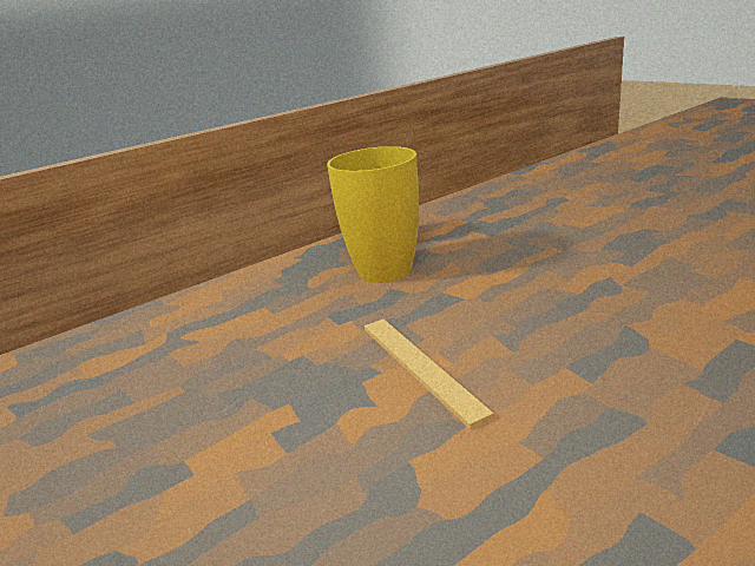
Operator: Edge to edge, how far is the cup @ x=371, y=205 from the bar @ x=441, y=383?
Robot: About 75 millimetres
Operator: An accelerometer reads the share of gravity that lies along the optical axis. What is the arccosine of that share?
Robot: About 64°
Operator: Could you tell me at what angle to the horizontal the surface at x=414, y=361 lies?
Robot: About 1°
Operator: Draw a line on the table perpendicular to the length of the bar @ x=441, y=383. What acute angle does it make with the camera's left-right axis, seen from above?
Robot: About 24°
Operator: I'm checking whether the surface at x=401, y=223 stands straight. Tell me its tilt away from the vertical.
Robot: About 6°
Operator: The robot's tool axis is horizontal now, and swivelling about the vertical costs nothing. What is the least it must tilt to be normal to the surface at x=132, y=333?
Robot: About 90°
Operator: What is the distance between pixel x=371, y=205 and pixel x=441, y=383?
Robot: About 187 millimetres
